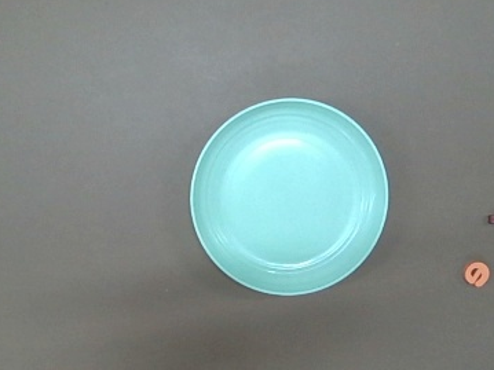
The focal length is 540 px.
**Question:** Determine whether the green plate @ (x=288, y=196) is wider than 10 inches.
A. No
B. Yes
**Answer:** A.

